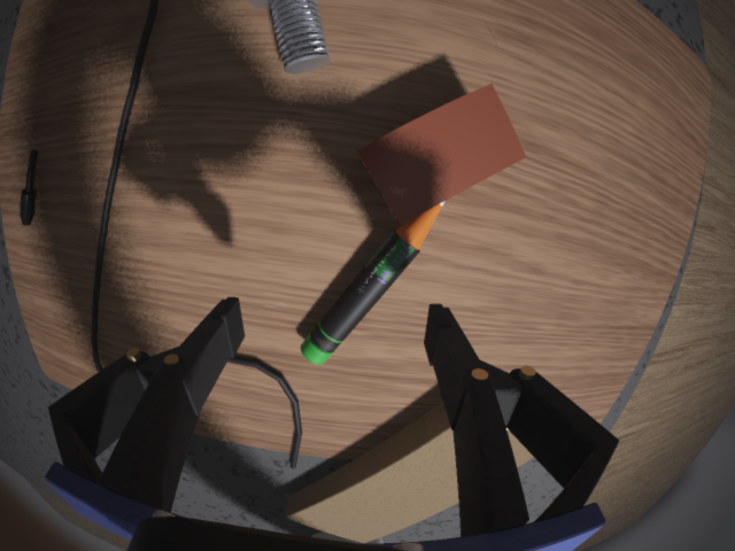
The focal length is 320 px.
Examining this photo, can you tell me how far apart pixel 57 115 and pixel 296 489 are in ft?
1.14

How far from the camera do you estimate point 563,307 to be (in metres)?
0.18

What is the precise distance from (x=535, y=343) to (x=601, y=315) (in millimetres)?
57

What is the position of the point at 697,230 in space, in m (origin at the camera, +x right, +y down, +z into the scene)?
(1.467, -0.202, 0.848)

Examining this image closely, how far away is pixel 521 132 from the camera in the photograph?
137 mm

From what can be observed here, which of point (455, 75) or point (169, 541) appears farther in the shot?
point (455, 75)

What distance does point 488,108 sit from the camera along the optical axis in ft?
0.34

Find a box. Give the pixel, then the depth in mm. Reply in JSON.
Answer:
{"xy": [388, 483], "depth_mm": 197}

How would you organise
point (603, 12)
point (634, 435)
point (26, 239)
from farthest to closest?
point (634, 435) → point (26, 239) → point (603, 12)

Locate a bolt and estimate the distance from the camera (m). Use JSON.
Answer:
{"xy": [298, 33], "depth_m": 0.096}

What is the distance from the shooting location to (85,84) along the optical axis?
0.361ft

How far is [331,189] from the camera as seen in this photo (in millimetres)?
146

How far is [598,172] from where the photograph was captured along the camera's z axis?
0.474 feet

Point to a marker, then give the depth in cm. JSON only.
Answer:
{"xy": [368, 287], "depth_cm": 14.8}

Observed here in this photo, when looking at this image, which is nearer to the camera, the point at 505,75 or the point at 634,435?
the point at 505,75

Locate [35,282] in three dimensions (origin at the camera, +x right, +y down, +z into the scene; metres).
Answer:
(-0.267, 0.006, 0.154)

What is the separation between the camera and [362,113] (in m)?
0.13

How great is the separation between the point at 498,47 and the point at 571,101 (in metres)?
0.05

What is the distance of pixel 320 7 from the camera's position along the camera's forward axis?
11.1 centimetres

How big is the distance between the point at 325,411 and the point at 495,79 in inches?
8.68

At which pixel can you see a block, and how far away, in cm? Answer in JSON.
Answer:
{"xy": [442, 153], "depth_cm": 11.1}

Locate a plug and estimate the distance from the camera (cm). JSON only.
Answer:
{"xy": [29, 192], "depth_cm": 12.2}
